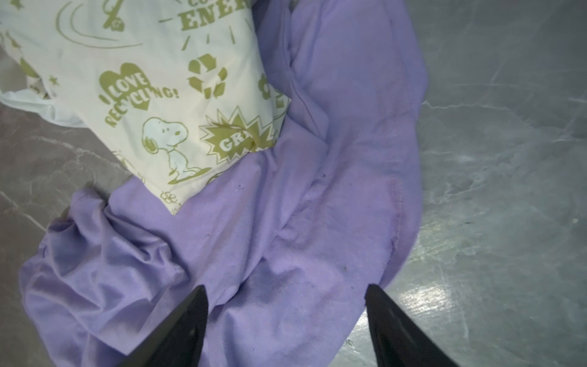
To put the fabric at (156, 72) at the image centre by sliding the object itself, should it move right or left?
Answer:
right
Which side, right or left, should the arm veer to deliberately nudge the fabric at (156, 72)?
Answer:
left
